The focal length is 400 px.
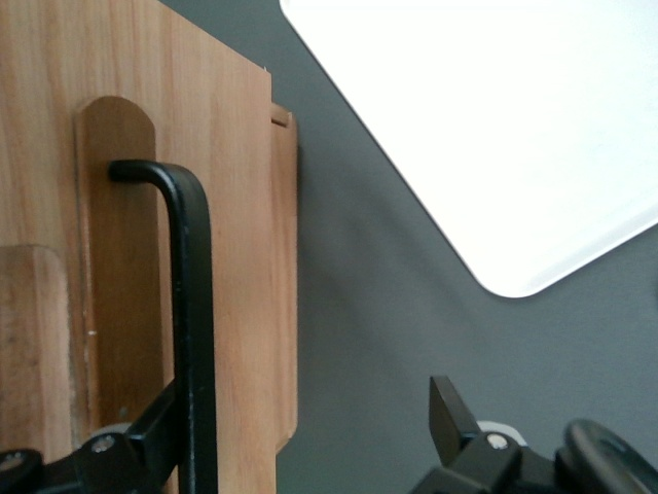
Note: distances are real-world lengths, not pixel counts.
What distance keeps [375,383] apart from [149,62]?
1.117 feet

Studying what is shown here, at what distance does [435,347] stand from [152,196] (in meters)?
0.30

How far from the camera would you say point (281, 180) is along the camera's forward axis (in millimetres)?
377

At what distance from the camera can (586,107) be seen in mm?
308

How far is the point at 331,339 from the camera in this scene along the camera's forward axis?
410 mm

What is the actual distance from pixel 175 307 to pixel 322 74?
332mm

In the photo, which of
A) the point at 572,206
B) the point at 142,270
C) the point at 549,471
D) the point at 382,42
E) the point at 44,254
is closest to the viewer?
the point at 549,471

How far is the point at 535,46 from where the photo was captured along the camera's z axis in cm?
31.7

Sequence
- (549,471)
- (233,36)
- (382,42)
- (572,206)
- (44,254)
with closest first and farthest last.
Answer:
(549,471)
(44,254)
(572,206)
(382,42)
(233,36)

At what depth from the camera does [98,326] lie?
0.13m

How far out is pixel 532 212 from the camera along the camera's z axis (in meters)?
0.33

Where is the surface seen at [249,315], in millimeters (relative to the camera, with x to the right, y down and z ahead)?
(-46, 37, 217)

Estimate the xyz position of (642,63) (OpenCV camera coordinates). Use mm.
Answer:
(229, -137, 293)

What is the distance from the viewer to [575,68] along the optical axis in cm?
30.8

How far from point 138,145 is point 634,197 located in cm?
34.1

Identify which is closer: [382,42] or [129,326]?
[129,326]

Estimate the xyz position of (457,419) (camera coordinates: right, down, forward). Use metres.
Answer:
(0.034, 0.047, 0.108)

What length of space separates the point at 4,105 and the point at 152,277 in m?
0.07

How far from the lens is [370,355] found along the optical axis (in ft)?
1.30

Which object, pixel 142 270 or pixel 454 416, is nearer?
pixel 454 416

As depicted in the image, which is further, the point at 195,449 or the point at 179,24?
the point at 179,24

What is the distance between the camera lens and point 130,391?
139mm

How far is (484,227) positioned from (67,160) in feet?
1.01
